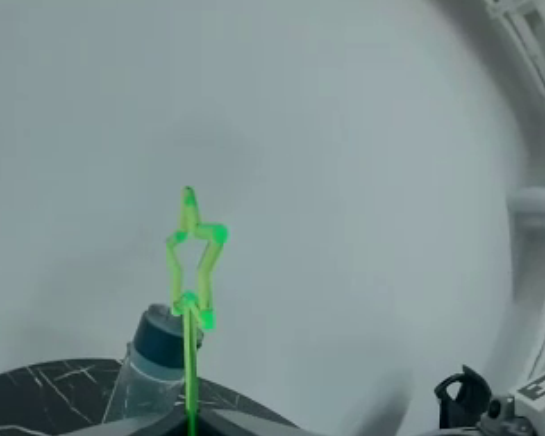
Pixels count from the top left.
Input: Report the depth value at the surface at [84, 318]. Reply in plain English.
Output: From the look of it, the surface at [84, 318] is 536 millimetres from the camera.
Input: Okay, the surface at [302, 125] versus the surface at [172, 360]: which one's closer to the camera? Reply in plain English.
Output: Of the surface at [302, 125] and the surface at [172, 360], the lower depth value goes to the surface at [172, 360].
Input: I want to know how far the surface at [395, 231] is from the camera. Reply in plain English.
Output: The camera's distance to the surface at [395, 231] comes out to 1110 millimetres.
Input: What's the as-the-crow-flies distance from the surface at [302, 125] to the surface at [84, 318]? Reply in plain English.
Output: From the surface at [302, 125] to the surface at [84, 318] it is 860 millimetres.
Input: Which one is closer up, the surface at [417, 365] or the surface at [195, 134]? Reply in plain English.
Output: In the depth comparison of the surface at [417, 365] and the surface at [195, 134], the closer one is the surface at [195, 134].
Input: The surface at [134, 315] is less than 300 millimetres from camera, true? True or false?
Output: false
